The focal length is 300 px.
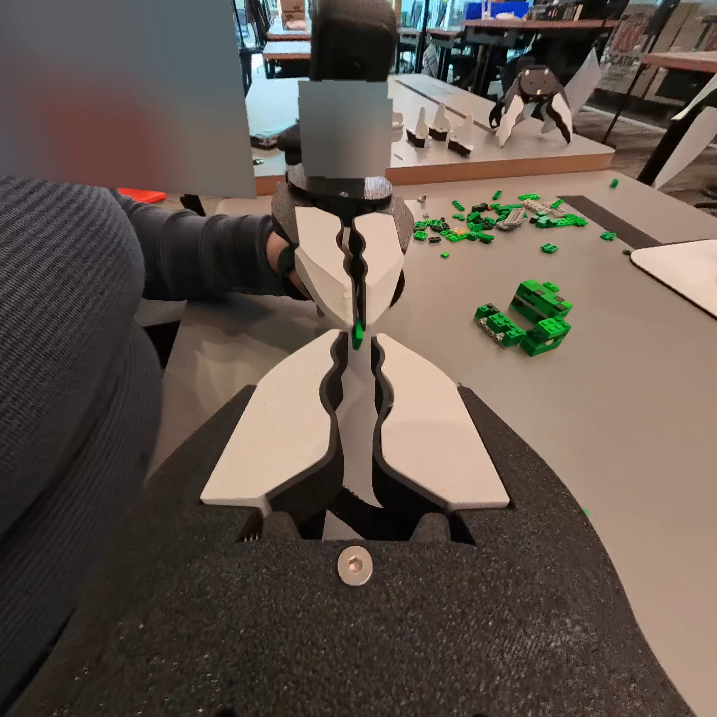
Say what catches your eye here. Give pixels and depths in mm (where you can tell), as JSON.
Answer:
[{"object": "green partial build", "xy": [531, 318]}, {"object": "white mat", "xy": [683, 271], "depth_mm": 357}]

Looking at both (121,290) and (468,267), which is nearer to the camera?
(121,290)

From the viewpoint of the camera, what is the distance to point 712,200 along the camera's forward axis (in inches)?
80.00

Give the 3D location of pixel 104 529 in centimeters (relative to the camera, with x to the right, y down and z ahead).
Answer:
(-14.4, 9.7, 17.0)

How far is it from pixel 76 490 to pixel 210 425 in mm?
146

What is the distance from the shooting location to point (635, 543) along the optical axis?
0.18 meters

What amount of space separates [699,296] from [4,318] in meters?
0.55

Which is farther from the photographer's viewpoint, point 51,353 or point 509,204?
point 509,204

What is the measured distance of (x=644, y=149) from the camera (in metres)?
2.81

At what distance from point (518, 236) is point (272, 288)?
355 millimetres

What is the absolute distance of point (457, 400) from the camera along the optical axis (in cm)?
9.0

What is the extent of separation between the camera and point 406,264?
1.250 ft

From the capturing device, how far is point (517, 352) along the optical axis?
11.04 inches

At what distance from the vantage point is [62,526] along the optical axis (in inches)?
5.93

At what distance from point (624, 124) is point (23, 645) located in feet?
17.60

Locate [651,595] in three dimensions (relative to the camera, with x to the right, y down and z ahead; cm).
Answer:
(15.9, 12.8, 16.3)

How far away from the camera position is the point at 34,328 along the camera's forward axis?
0.12 m

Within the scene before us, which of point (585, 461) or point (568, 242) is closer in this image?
point (585, 461)
